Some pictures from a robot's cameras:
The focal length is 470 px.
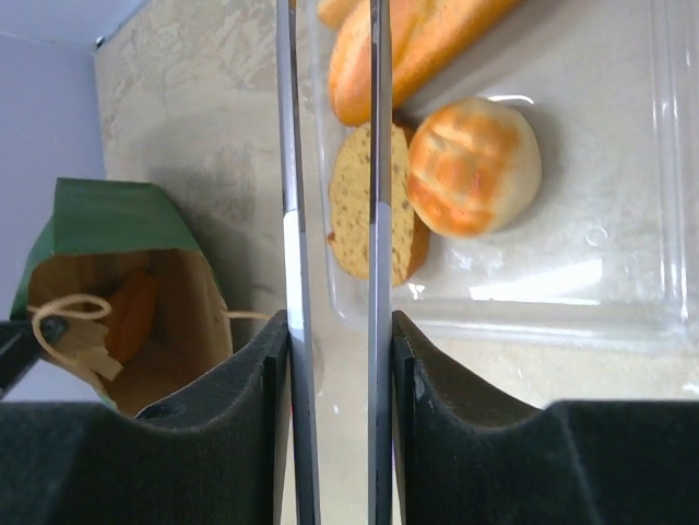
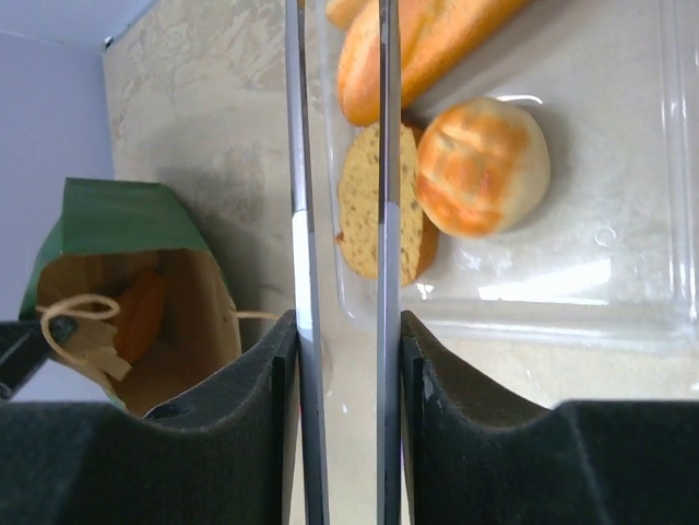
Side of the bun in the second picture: right.
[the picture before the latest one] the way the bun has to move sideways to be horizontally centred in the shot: left.
